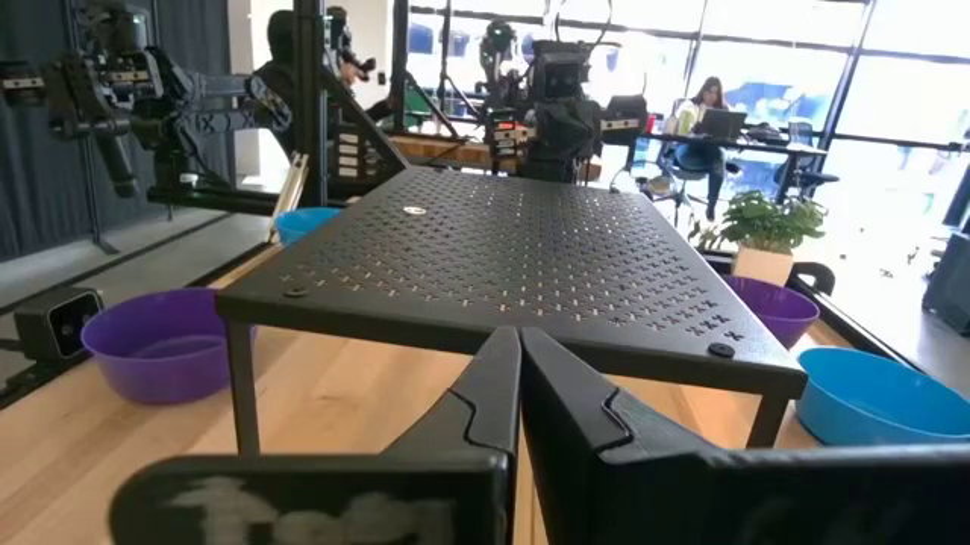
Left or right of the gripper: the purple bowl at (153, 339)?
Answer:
Left
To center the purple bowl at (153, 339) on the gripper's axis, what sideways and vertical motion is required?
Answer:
Left 0.287 m, down 0.142 m
